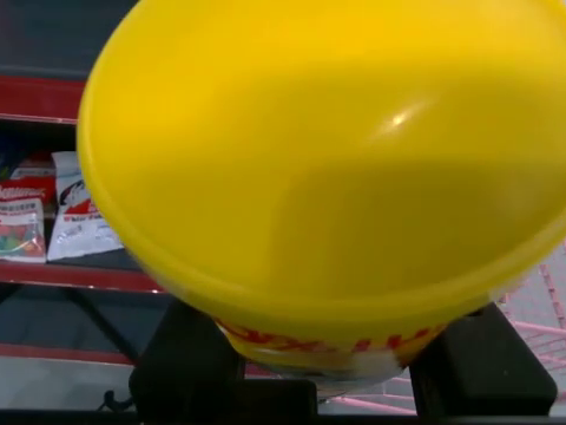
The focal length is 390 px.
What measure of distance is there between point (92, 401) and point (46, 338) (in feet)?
0.682

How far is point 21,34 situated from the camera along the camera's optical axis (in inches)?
15.67

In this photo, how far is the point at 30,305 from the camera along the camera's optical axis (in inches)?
42.19

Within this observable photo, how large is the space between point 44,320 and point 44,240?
458 mm

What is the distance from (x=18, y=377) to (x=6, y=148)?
639mm

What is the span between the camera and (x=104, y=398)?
102.8 centimetres

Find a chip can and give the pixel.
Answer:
(348, 154)

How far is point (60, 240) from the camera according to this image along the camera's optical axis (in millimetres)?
715

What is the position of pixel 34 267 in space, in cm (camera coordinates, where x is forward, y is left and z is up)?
(70.9, 45.1, -10.0)

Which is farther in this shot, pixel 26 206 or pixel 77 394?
pixel 77 394

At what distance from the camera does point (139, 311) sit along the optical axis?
1061 mm

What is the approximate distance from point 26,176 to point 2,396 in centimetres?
65.5

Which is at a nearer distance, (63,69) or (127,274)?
(63,69)

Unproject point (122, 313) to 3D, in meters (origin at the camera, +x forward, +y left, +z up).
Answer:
(1.057, 0.437, -0.274)

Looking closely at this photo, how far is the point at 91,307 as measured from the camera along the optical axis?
1063mm

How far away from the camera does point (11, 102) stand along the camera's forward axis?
0.369 meters

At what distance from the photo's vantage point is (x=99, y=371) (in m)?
1.063

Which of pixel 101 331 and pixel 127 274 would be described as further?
pixel 101 331
